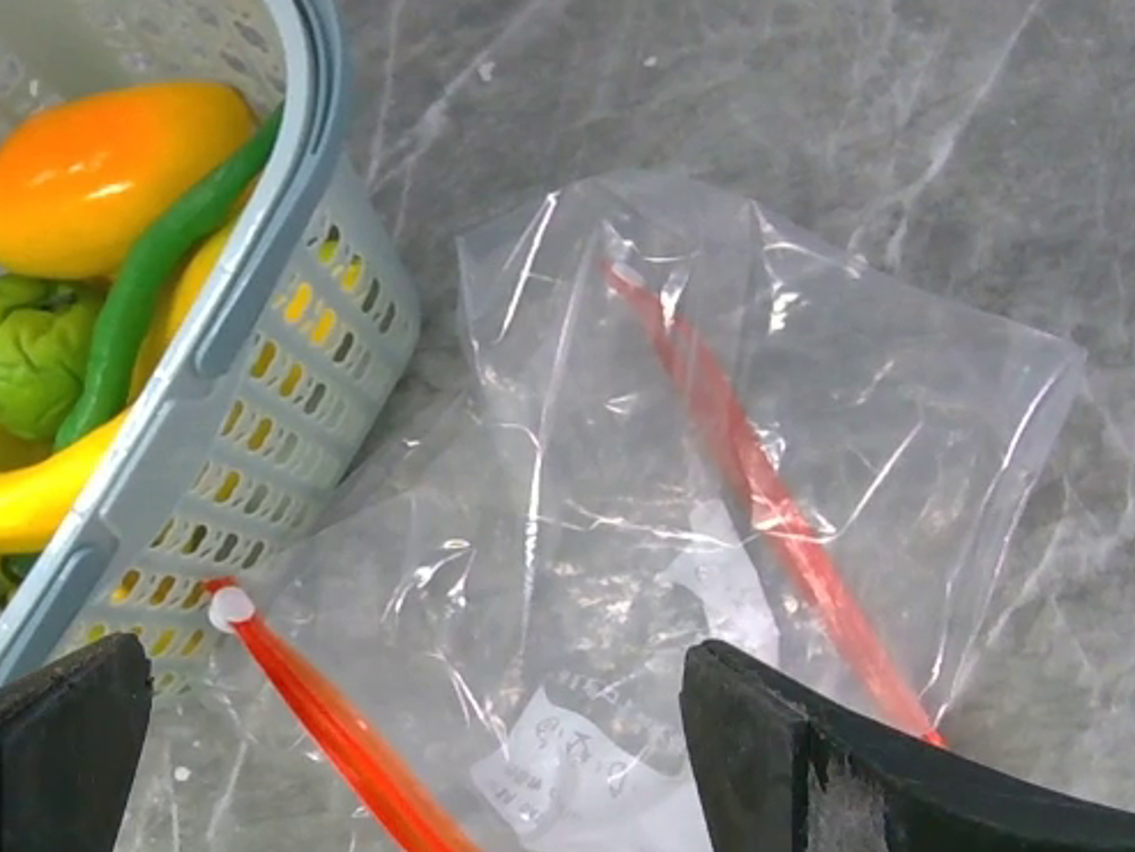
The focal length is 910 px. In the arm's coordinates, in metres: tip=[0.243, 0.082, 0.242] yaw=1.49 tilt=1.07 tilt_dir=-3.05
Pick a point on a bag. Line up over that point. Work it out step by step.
Bag: pixel (846, 392)
Where the gripper would land: (613, 677)
Error right in the image ≈ 0.095 m
Error up in the image ≈ 0.112 m
Image right, in the arm's axes = (cos(yaw), sin(yaw)) = (cos(1.49), sin(1.49)) = (0.081, 0.997)
Image up, in the arm's axes = (-sin(yaw), cos(yaw)) = (-0.997, 0.081)
Move = error right × image right + error up × image up = 0.095 × (0.081, 0.997) + 0.112 × (-0.997, 0.081) = (-0.104, 0.104) m
New position = tip + move = (0.243, 0.082) + (-0.104, 0.104) = (0.139, 0.186) m
Length of the move = √((-0.104)² + 0.104²) = 0.147 m
Lined up before moving (within 0.02 m)? 0.147 ≥ 0.02, so no
